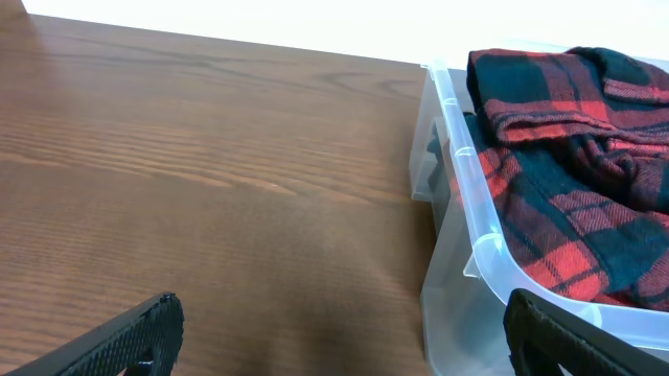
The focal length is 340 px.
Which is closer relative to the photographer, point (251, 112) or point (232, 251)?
point (232, 251)

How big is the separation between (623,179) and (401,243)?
16.9 cm

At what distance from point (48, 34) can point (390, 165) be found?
1.857ft

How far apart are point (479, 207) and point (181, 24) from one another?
604 mm

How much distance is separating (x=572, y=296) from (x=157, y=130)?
0.394 m

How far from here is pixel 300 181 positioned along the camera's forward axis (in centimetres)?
34.0

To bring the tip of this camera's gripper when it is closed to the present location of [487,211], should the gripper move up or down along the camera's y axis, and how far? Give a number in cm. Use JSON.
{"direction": "up", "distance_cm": 2.4}

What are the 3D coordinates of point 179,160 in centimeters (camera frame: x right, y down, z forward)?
(-15.9, -2.9, 34.2)

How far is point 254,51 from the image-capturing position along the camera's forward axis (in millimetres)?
552

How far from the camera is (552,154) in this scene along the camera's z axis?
184 mm

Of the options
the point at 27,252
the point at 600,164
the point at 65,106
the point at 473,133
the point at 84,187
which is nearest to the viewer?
the point at 600,164

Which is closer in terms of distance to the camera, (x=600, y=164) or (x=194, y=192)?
(x=600, y=164)

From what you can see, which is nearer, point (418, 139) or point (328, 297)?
point (328, 297)

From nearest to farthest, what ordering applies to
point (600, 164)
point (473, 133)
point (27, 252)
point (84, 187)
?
point (600, 164) → point (473, 133) → point (27, 252) → point (84, 187)

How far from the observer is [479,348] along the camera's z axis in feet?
0.559

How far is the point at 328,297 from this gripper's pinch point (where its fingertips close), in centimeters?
16.3

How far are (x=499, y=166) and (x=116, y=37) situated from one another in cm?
61.0

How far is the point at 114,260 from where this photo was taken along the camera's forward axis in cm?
25.2

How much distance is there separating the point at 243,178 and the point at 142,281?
129 millimetres

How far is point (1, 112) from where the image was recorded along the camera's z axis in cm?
36.7

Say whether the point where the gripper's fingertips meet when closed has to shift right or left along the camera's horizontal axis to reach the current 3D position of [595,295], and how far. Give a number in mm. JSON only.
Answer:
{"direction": "right", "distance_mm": 106}

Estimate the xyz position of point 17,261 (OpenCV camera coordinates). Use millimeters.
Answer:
(-229, 52, 241)

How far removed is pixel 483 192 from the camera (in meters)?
0.149

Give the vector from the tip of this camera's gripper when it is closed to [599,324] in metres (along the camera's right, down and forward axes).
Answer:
(0.090, 0.012, 0.019)

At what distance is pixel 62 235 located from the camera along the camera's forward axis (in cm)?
26.1

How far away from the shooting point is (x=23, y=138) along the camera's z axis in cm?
33.9

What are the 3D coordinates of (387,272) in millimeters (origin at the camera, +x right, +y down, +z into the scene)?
(41, 67, 273)
